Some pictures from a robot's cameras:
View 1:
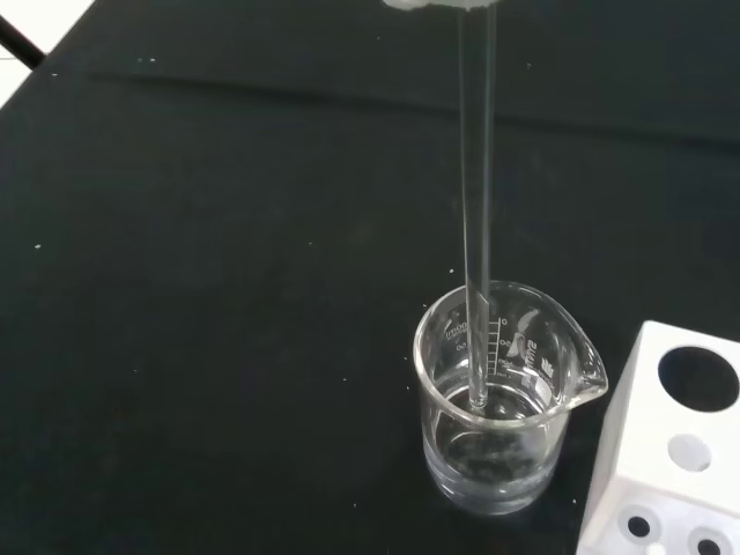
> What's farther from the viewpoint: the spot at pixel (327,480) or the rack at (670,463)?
Checking the spot at pixel (327,480) against the rack at (670,463), the farther from the camera turns out to be the spot at pixel (327,480).
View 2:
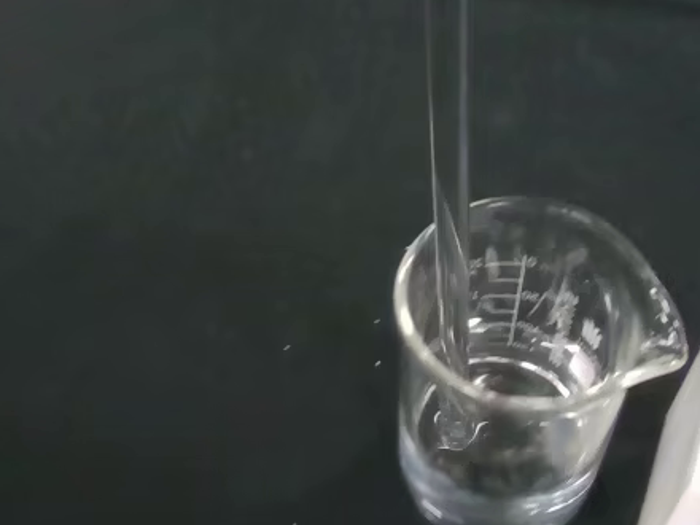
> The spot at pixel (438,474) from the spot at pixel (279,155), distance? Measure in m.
The real-world distance between the spot at pixel (438,474) and the spot at pixel (279,155) is approximately 0.177 metres.
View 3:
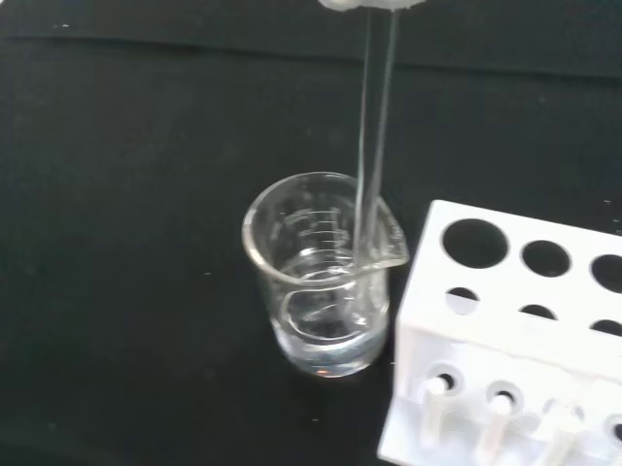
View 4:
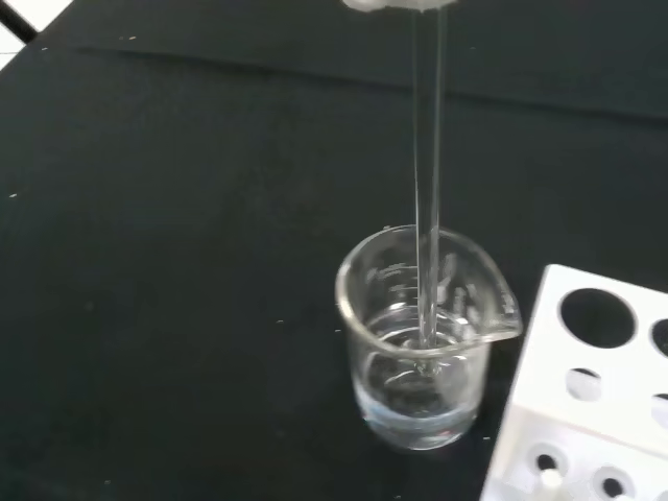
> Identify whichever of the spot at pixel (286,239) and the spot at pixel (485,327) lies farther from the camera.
Of the two, the spot at pixel (286,239) and the spot at pixel (485,327), the farther is the spot at pixel (286,239).
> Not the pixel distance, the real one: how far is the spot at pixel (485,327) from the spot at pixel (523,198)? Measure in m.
The vector from the spot at pixel (485,327) to the spot at pixel (523,198) has a length of 0.171 metres.
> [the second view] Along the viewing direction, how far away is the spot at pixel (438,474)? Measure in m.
By my estimate, the spot at pixel (438,474) is 0.295 metres from the camera.
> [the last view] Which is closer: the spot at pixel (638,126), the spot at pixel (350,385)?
Between the spot at pixel (350,385) and the spot at pixel (638,126), the nearer to the camera turns out to be the spot at pixel (350,385).
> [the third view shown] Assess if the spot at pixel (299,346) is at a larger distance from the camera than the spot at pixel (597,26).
no
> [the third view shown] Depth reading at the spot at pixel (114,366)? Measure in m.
The range from the camera to the spot at pixel (114,366) is 0.341 metres.
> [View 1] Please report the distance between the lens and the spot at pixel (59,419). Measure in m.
The photo places the spot at pixel (59,419) at a depth of 0.378 metres.
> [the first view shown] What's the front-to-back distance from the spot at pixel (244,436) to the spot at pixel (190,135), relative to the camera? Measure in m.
The difference in camera distance, the spot at pixel (190,135) minus the spot at pixel (244,436), is 0.145 metres.
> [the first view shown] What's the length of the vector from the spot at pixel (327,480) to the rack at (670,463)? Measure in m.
As the crow flies, the spot at pixel (327,480) to the rack at (670,463) is 0.160 metres.
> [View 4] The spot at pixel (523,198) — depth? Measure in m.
The photo places the spot at pixel (523,198) at a depth of 0.420 metres.
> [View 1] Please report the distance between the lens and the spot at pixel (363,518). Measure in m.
Along the camera's viewing axis, the spot at pixel (363,518) is 0.337 metres out.
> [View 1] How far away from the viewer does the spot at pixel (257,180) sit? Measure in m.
The scene depth at the spot at pixel (257,180) is 0.480 metres.
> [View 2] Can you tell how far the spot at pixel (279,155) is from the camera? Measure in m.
The depth of the spot at pixel (279,155) is 0.420 metres.
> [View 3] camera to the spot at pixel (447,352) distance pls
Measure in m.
The scene depth at the spot at pixel (447,352) is 0.266 metres.
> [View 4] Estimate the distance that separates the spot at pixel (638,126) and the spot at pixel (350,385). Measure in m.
Taking depth into account, the spot at pixel (638,126) and the spot at pixel (350,385) are 0.286 metres apart.
